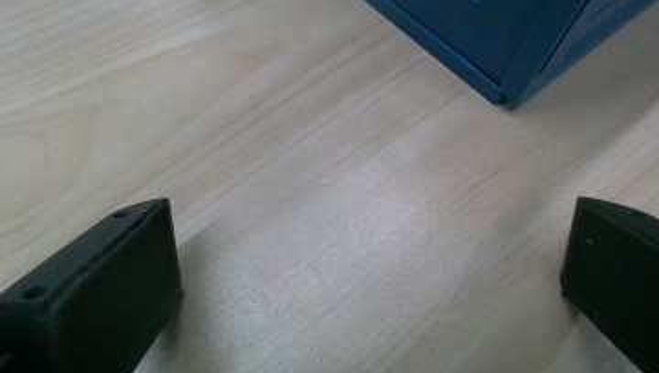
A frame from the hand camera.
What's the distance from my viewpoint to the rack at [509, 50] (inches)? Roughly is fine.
4 in
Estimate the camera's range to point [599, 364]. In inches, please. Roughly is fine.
4 in
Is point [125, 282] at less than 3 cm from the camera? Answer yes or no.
no
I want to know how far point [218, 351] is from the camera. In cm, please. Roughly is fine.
9 cm
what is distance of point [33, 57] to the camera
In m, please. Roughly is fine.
0.13 m
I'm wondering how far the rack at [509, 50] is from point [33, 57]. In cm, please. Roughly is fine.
15 cm
